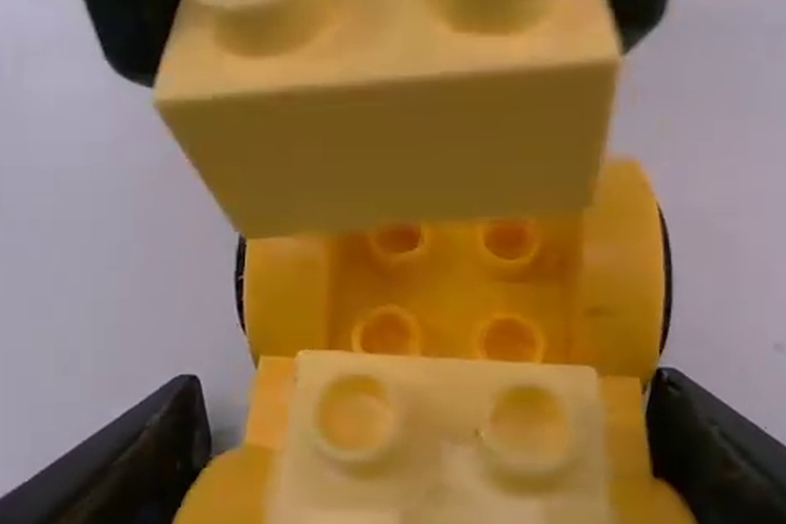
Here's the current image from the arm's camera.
Prompt: how far the pale yellow brick near (439, 436) from gripper fingers
Report lengths in metres. A rough figure will do.
Response: ~0.04 metres

